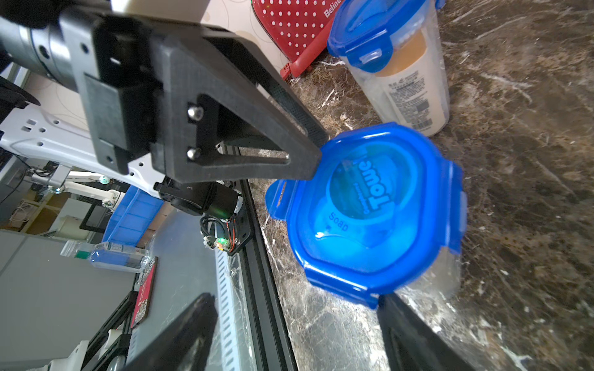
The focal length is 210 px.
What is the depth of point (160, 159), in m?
0.113
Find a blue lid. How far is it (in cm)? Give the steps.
Location: (372, 218)
Endpoints: (297, 259), (450, 161)
Size in pixels = sqrt((450 - 297)^2 + (259 - 161)^2) = 182 px
True size: about 8.4 cm
Distance from the camera = focal length * true size / size in pixels = 210 * 8.4 / 182 = 9.7 cm
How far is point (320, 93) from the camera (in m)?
0.425
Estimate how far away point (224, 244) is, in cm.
39.4
